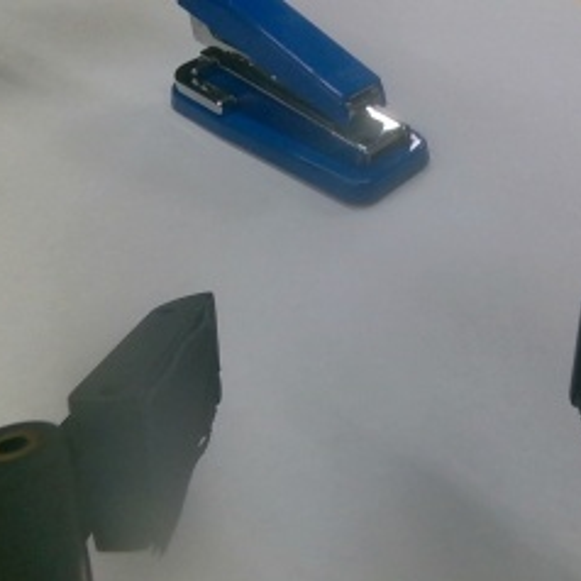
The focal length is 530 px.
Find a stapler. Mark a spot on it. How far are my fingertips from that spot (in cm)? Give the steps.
Where the fingertips would meet: pixel (390, 323), depth ≈ 11.2 cm
Stapler: pixel (274, 89), depth ≈ 23.1 cm
Forward = object depth - fingertip depth = 23.1 - 11.2 = 11.9 cm
Right of the fingertips ≈ -4.1 cm
Down from the fingertips ≈ -9.5 cm
Distance = √(forward² + right² + down²) = √(11.9² + (-4.1)² + (-9.5)²) = 15.8 cm
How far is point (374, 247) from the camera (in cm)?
19.7
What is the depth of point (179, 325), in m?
0.083
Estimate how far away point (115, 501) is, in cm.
6.6
